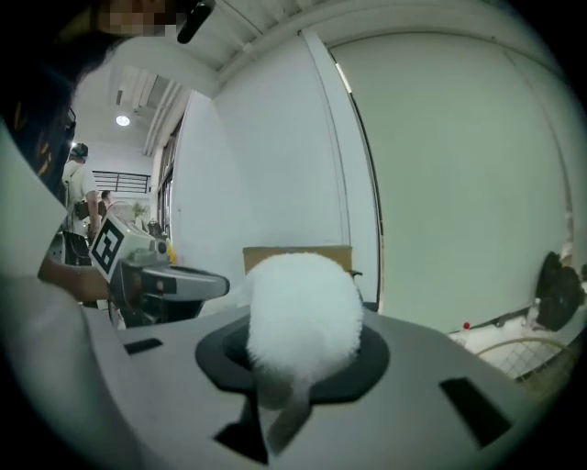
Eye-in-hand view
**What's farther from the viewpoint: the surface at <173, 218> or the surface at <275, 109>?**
It would be the surface at <173, 218>.

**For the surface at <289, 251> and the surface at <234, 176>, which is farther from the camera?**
That's the surface at <234, 176>.

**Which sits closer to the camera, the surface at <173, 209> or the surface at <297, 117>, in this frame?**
The surface at <297, 117> is the nearer one.

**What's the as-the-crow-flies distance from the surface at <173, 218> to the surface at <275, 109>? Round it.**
201 centimeters or so.

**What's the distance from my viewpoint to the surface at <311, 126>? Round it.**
Around 56 centimeters.

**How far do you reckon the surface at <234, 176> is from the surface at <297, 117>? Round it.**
Somewhere around 53 centimeters.

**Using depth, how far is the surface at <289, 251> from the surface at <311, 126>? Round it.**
Just about 60 centimeters.

